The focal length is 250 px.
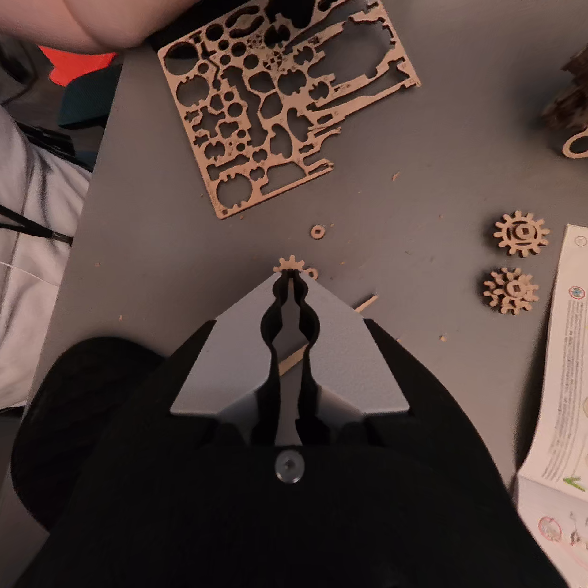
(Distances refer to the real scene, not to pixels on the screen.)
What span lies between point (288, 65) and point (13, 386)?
438 mm

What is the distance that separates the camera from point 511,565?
1.52 inches

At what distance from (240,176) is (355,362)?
7.31 inches

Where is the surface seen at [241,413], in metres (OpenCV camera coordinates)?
(-0.014, 0.032, 0.067)

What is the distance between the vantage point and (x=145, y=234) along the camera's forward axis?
8.39 inches

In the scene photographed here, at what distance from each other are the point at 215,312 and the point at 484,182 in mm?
213

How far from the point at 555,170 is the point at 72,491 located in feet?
1.256

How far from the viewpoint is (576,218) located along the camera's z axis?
0.155 meters

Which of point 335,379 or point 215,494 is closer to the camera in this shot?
point 215,494

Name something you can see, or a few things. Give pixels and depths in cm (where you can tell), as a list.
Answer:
- small wooden gear (289, 264)
- thin stick (367, 303): 16.8 cm
- punched-out wooden sheet (280, 105): 20.7 cm

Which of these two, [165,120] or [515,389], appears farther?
[165,120]

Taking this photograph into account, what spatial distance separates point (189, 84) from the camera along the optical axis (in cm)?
22.4

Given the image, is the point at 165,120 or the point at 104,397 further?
the point at 165,120

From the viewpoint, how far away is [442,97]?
0.186m

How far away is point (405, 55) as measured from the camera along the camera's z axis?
18.6cm

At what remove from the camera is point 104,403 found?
17.1 centimetres

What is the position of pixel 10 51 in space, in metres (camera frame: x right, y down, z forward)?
(-1.650, -1.409, 1.436)

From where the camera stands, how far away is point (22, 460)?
173 millimetres
